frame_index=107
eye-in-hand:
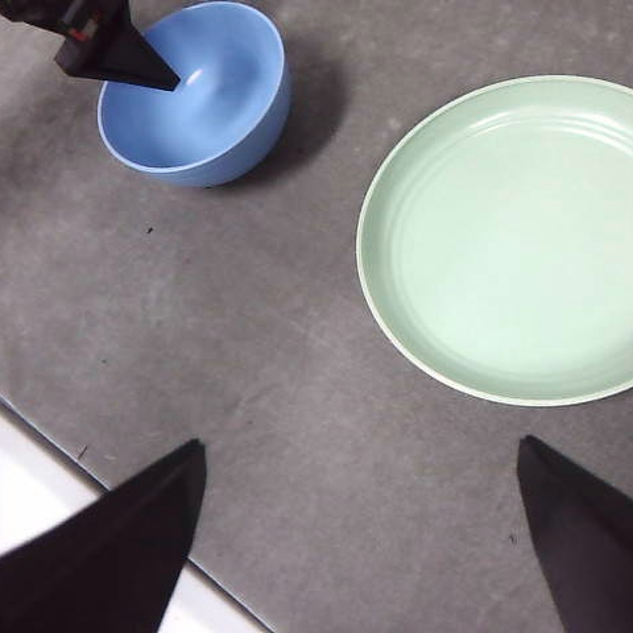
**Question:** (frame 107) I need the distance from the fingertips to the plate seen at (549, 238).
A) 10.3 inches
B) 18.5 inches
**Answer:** A) 10.3 inches

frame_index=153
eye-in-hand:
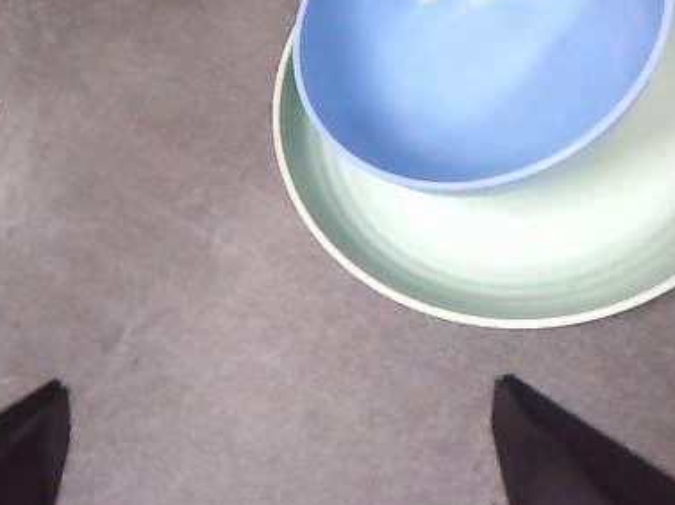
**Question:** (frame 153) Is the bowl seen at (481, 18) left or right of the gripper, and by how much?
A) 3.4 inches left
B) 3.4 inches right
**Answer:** B) 3.4 inches right

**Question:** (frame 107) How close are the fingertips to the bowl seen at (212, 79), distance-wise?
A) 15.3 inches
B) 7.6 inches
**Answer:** A) 15.3 inches

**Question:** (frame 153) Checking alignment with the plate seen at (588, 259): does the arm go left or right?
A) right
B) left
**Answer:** A) right

